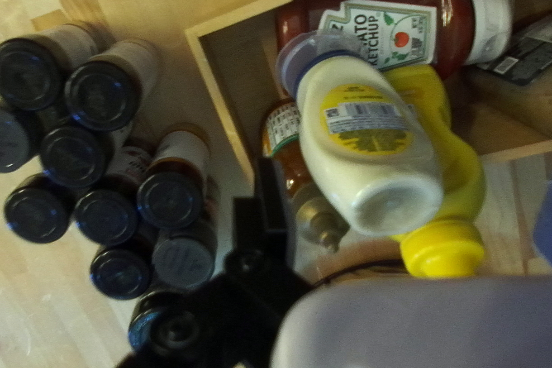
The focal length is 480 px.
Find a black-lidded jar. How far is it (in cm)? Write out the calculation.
Pixel: (38, 205)
Opposite edges: (10, 194), (68, 226)
Apparent span = √((68 − 10)² + (226 − 194)²) = 66 px
Actual span ≈ 4.4 cm
Depth = focal length × actual span ÷ apparent span = 480 × 4.4 ÷ 66 = 32.0 cm
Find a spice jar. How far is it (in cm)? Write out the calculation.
Pixel: (171, 190)
Opposite edges: (146, 172), (204, 179)
Apparent span = √((204 − 146)² + (179 − 172)²) = 58 px
Actual span ≈ 3.9 cm
Depth = focal length × actual span ÷ apparent span = 480 × 3.9 ÷ 58 = 32.3 cm
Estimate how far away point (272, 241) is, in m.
0.11
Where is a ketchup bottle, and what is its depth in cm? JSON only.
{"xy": [427, 20], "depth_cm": 30.6}
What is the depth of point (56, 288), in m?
0.47
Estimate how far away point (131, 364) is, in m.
0.09
